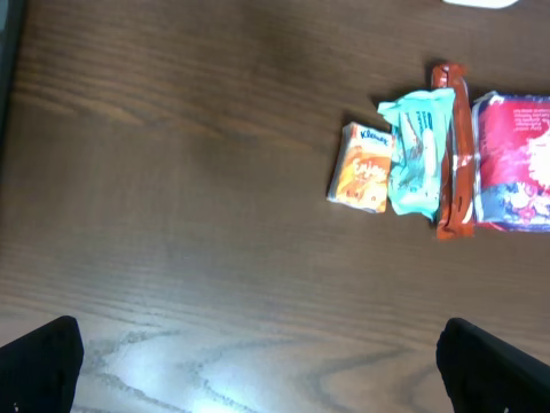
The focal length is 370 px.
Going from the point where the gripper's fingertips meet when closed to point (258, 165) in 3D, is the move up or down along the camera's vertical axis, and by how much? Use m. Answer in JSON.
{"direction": "up", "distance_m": 0.073}

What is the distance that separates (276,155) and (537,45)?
32.3 cm

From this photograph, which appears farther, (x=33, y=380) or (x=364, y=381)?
(x=364, y=381)

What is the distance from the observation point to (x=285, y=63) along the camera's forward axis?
0.366 meters

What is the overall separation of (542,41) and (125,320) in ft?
1.720

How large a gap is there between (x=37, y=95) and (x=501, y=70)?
18.45 inches

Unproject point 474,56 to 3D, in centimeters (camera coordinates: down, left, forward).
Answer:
(-16.0, -21.4, 40.5)

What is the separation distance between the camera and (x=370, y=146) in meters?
0.339

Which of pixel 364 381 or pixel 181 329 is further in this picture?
pixel 364 381

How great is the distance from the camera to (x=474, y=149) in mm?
360

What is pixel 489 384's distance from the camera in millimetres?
78

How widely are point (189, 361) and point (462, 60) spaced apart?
0.411 meters

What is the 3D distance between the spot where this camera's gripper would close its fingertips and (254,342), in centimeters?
26.6

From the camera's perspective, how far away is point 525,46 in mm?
418

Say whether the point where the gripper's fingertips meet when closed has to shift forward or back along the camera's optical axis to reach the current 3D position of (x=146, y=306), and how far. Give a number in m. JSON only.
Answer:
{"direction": "forward", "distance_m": 0.234}

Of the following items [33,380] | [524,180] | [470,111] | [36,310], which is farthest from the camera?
[470,111]

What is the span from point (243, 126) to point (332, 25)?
0.141 metres

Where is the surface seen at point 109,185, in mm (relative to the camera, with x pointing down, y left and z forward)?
(-19, 150, 329)

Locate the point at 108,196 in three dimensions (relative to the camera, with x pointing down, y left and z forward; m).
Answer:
(-0.009, 0.150, 0.328)

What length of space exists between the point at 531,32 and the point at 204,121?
14.72 inches

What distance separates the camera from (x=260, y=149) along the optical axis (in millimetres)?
356

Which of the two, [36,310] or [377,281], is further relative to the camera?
[377,281]

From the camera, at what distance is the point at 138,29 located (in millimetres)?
342

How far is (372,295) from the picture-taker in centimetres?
36.8

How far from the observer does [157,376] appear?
0.327m

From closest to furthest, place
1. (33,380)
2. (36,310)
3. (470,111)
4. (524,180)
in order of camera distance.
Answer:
(33,380) < (36,310) < (524,180) < (470,111)

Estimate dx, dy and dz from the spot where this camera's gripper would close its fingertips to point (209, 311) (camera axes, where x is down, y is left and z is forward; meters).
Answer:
(0.062, 0.056, 0.244)
